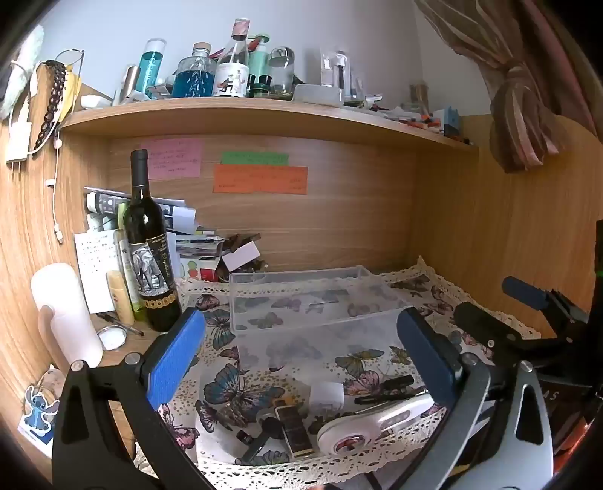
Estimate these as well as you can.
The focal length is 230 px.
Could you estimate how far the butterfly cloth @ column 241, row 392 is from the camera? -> Somewhere near 22.8 centimetres.
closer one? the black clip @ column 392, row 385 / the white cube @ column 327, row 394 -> The white cube is nearer the lens.
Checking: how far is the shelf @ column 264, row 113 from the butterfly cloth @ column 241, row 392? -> About 35.4 centimetres.
